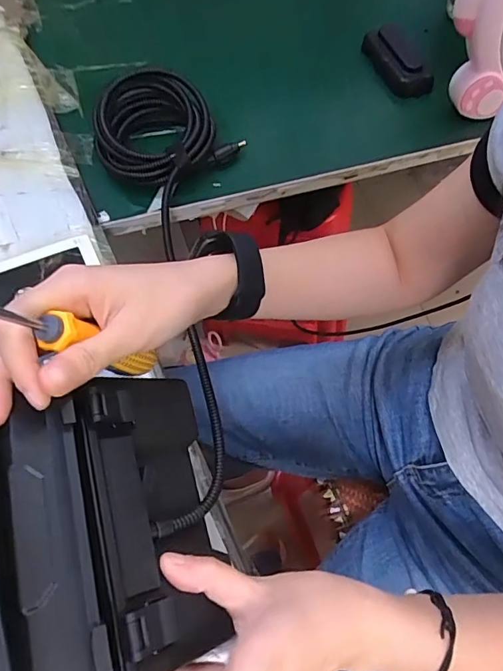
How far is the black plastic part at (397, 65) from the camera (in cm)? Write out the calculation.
Opposite edges: (374, 28), (421, 96)
Actual size ≈ 10.0 cm
Apparent size = √((421 - 374)² + (96 - 28)²) = 83 px
Focal length ≈ 460 px
Distance = focal length · actual size / apparent size = 460 · 10.0 / 83 = 55.4 cm
